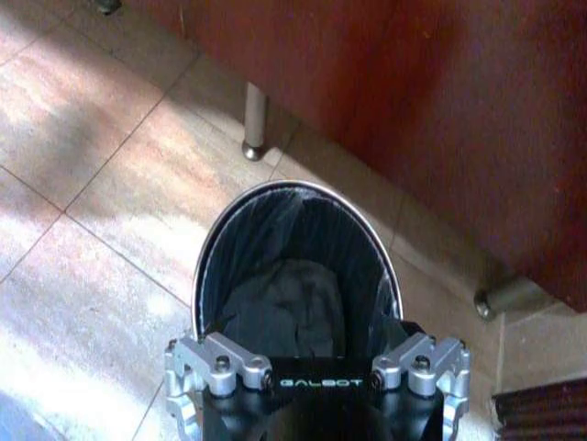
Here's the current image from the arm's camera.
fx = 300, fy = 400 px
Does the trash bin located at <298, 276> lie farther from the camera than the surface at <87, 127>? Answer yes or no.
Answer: no
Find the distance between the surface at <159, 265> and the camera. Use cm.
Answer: 57.1 cm
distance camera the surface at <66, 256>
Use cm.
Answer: 54.1 cm
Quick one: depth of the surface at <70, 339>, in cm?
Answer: 49.8 cm
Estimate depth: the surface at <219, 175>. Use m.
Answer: 0.665 m
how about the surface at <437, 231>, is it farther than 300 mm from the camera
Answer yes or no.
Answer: yes
